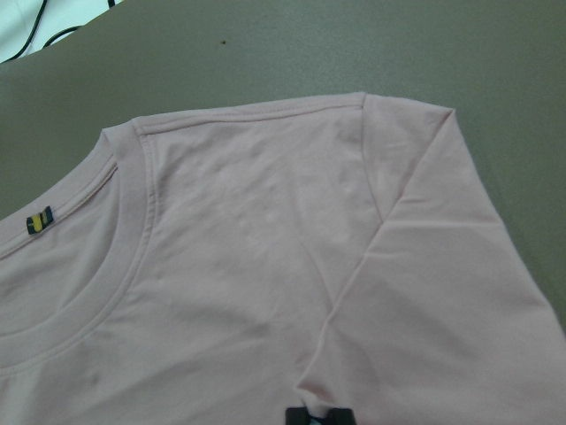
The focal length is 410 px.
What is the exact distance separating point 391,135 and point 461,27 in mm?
74

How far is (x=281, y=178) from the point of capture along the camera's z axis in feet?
0.710

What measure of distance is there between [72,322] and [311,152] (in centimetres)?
15.6

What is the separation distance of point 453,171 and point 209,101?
0.463 feet

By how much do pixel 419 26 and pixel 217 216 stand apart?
0.153 meters

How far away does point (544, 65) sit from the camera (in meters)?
0.205

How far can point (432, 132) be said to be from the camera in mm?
206

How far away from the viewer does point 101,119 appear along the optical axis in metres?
0.255

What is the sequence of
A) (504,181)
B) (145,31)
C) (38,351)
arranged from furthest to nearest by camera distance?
(145,31) → (38,351) → (504,181)

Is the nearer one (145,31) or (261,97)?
(261,97)

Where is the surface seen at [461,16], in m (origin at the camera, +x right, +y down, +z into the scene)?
(0.097, -0.106, 0.223)

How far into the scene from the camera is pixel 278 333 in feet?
0.632

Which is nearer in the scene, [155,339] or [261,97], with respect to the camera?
[155,339]

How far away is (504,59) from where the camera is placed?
210mm

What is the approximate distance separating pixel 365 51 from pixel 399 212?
96 millimetres

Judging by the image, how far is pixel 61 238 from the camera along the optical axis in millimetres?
234

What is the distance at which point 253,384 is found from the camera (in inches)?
7.42

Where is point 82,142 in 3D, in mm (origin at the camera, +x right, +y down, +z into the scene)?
(-124, -43, 252)

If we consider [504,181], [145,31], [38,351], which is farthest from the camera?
[145,31]

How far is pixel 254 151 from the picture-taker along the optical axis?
225 millimetres

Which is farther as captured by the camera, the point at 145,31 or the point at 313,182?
the point at 145,31

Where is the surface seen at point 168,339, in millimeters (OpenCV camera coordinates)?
(-57, 64, 203)

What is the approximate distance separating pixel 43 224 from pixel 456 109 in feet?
0.781
